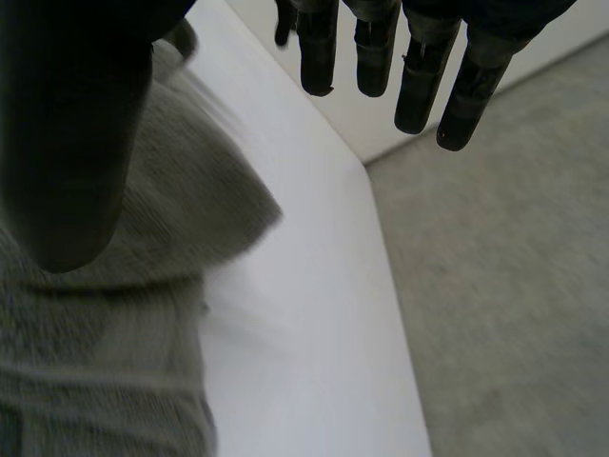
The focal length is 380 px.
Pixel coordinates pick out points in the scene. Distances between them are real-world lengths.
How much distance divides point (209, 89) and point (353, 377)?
15.58 inches

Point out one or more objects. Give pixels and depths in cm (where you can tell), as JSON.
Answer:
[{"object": "grey floor", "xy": [504, 287], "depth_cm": 61.9}, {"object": "towel", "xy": [106, 333]}]

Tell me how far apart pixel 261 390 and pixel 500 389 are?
1.380 ft

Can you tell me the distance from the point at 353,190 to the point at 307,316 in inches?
16.16

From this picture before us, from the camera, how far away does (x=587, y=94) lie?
0.69m

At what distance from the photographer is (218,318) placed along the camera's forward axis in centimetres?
31.1

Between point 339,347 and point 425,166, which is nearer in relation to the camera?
point 339,347

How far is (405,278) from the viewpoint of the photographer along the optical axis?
738 mm

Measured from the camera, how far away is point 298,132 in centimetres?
66.1

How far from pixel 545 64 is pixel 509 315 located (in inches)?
21.46

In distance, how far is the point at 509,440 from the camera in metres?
0.52

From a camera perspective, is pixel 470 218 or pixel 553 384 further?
pixel 470 218

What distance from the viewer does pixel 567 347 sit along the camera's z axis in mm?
529

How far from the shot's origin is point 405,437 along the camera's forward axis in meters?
0.51

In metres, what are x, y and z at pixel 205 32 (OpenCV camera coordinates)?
(-0.134, -0.268, 0.518)

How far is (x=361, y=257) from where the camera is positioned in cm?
65.4

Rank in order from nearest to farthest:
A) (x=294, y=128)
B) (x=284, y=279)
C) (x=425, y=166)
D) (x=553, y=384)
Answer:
(x=284, y=279) < (x=553, y=384) < (x=294, y=128) < (x=425, y=166)

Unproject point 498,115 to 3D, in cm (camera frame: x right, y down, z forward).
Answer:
(42.0, -23.4, 79.3)
